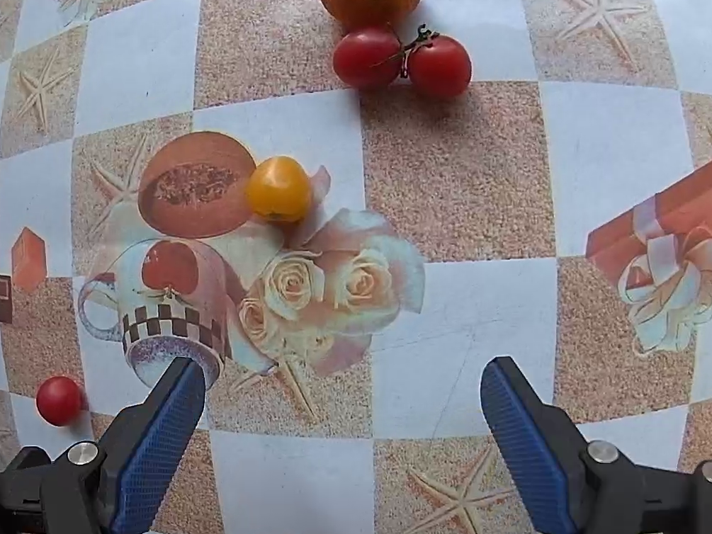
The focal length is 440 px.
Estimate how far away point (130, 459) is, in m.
0.070
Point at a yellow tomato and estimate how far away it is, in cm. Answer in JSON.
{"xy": [278, 189], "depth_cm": 13.7}
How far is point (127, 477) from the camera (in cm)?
6.6
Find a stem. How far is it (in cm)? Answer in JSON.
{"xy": [424, 36], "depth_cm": 12.6}
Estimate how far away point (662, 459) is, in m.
0.128
